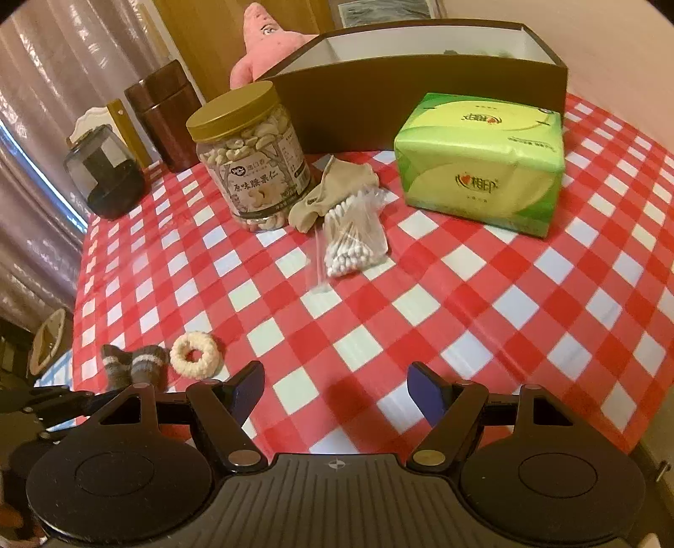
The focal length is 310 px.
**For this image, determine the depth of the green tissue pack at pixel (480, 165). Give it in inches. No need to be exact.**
Roughly 8 in

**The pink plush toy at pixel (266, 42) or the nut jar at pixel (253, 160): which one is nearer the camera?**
The nut jar

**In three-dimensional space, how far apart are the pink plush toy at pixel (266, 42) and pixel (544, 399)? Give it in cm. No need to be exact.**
Roughly 63 cm

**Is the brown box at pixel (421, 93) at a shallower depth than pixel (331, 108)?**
Yes

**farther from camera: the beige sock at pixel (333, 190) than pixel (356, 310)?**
Yes

